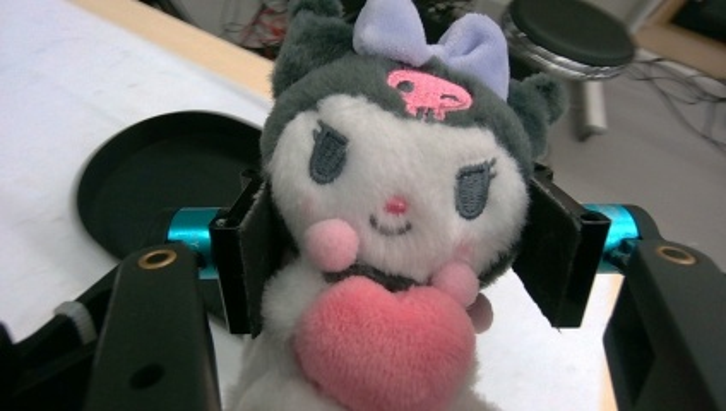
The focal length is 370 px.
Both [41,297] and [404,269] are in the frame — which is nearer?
[404,269]

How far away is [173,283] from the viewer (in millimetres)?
64

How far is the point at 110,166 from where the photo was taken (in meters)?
0.307

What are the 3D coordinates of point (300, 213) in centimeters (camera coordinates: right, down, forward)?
(-1.4, 0.2, 8.4)

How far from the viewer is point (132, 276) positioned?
0.065 metres

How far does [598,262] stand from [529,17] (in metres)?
0.988

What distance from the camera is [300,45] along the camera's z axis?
9.6 centimetres

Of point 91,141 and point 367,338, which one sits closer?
point 367,338

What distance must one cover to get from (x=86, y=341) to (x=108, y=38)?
18.60 inches

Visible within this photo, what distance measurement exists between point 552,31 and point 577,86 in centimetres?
100.0

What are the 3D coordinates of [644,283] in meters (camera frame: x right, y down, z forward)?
(0.050, 0.014, 0.065)

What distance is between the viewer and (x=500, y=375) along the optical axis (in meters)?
0.270

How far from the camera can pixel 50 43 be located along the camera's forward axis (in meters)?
0.400

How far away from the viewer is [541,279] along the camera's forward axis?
0.089 m

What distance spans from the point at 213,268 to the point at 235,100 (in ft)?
1.122

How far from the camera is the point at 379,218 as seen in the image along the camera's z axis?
0.080 meters

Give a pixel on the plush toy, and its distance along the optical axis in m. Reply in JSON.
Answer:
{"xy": [394, 232], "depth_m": 0.081}
